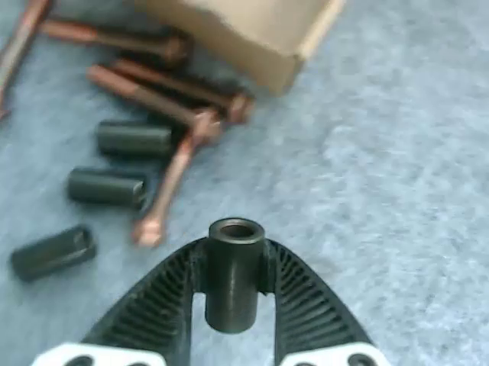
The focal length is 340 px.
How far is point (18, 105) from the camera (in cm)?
17.8
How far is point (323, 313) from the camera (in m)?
0.089
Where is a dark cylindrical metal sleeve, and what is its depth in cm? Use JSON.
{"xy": [234, 243], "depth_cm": 10.8}
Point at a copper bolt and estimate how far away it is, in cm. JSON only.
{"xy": [238, 106], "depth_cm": 17.0}
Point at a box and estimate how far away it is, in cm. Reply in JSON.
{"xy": [254, 41], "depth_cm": 14.1}
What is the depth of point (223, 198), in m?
0.184
